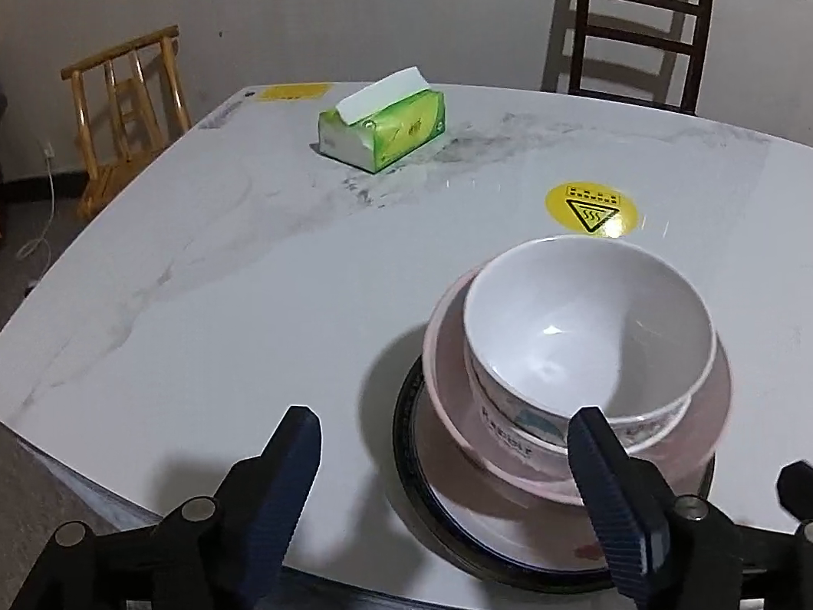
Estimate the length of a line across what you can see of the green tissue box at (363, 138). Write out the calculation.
Actual size ≈ 15.9 cm
Edge pixels: (319, 147), (445, 122)
Size in the image = √((445 - 319)² + (147 - 122)²) = 128 px
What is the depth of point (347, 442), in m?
0.288
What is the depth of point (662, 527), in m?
0.070
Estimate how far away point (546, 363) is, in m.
0.243
